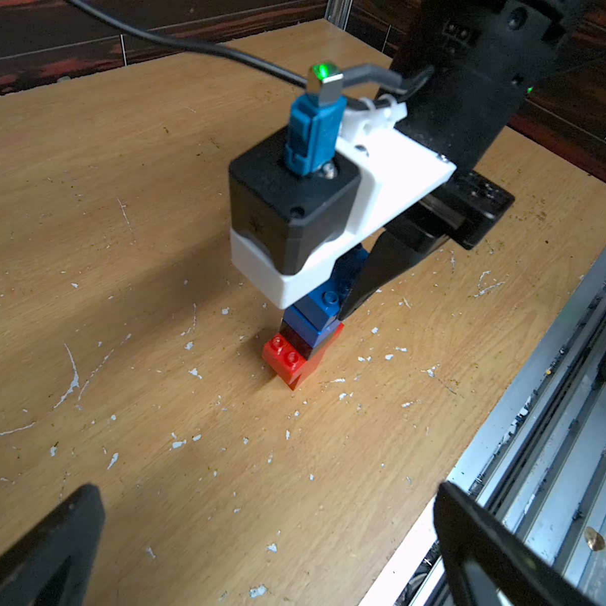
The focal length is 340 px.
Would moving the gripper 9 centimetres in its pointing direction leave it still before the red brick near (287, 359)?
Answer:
yep
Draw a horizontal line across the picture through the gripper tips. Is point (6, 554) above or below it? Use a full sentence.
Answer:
Point (6, 554) appears below the gripper tips in the picture.
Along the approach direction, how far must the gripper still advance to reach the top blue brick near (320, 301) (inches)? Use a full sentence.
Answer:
The axial distance from the jaws to the top blue brick near (320, 301) is 5.0 inches.
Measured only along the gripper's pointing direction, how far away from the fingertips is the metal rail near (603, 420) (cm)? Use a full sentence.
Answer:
The forward offset of the metal rail near (603, 420) from the gripper's fingertips along the gripper's axis is 18.3 centimetres.
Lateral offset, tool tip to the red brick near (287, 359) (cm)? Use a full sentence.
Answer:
The lateral move that lines the hand up with the red brick near (287, 359) is 2.2 centimetres to the right.
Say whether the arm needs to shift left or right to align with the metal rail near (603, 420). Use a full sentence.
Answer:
To grasp the metal rail near (603, 420), the jaws have to slide right.
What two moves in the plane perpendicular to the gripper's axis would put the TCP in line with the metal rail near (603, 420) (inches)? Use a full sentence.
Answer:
In the end effector's frame, pointing the fingers straight at the metal rail near (603, 420) calls for a shift of 13.2 inches to the right and 6.0 inches down.
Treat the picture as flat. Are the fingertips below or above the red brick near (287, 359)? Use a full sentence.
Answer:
In the picture, the fingertips are below the red brick near (287, 359).
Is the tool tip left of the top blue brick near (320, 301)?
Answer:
yep
